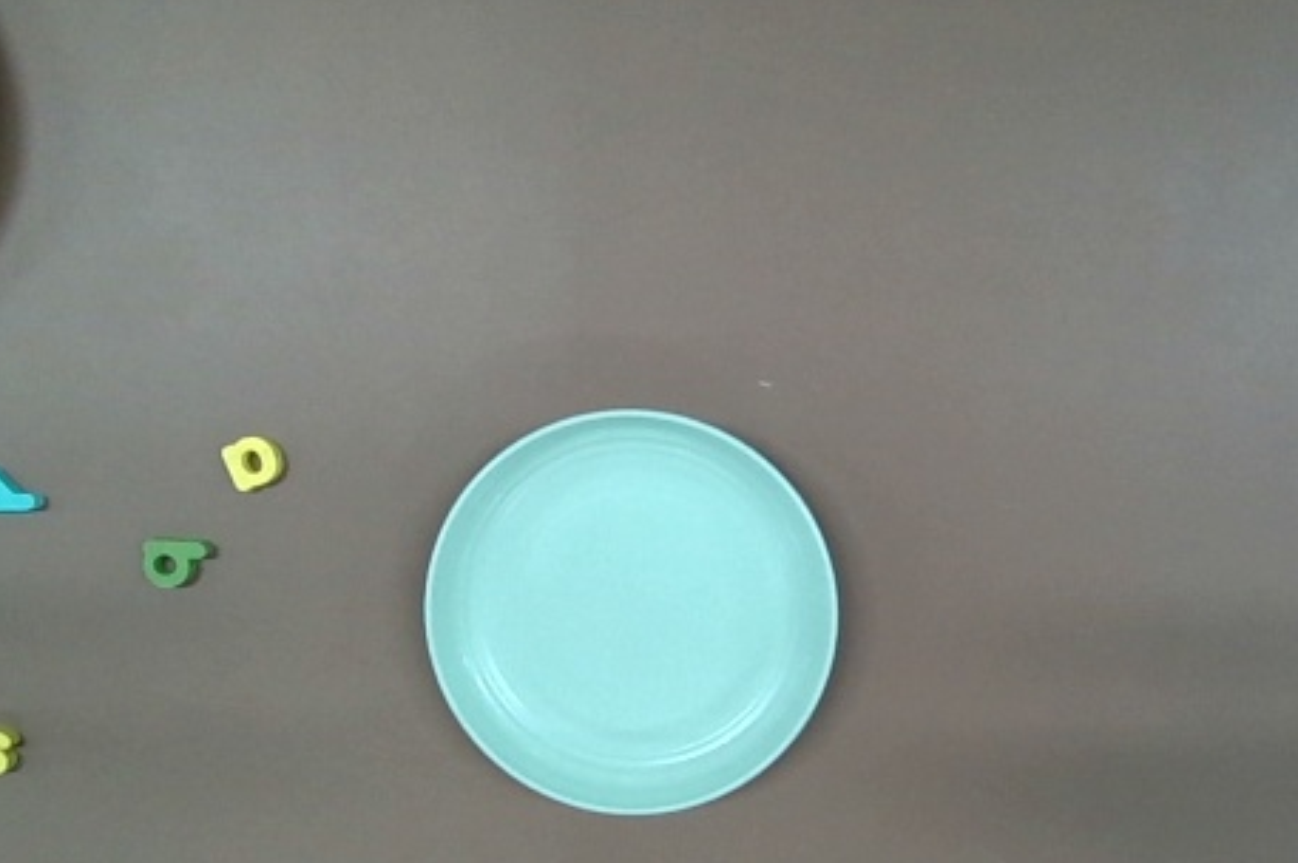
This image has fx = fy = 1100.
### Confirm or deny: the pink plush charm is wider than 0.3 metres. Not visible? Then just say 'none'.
none

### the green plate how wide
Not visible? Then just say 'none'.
About 0.200 metres

